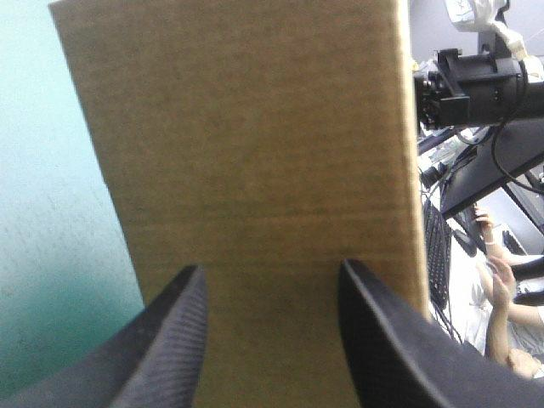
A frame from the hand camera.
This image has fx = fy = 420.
Q1. does the camera sit more than 33 cm from the point at (x=96, y=278)
True or false?
A1. true

Q2. Depth estimate for the point at (x=104, y=332), please.
A2. 39.0 cm

Q3. Which sits closer to the camera, the point at (x=132, y=326) or the point at (x=181, y=263), in this frame?
A3. the point at (x=132, y=326)

Q4. Which of the point at (x=271, y=344) and the point at (x=149, y=327) is the camera farther from?
A4. the point at (x=271, y=344)

Q5. In this picture, how far from the camera is the point at (x=355, y=304)?
A5. 10.0 cm

